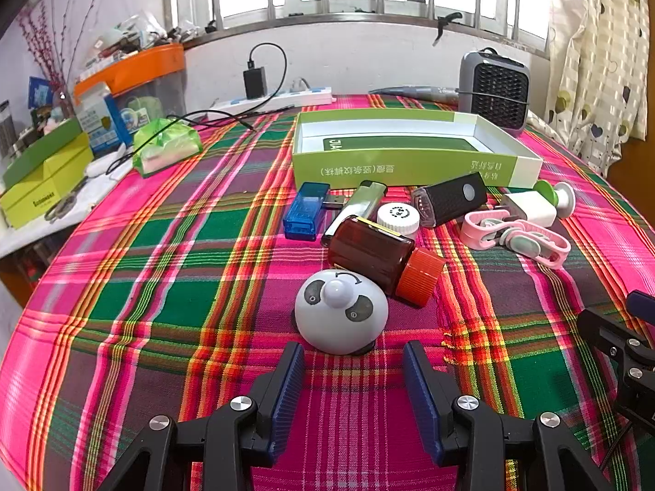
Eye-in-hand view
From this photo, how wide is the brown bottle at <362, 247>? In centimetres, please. 2.6 cm
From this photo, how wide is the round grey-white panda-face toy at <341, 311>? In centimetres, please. 4.2 cm
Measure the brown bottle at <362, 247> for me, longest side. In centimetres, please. 5.5 cm
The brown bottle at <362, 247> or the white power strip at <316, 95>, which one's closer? the brown bottle
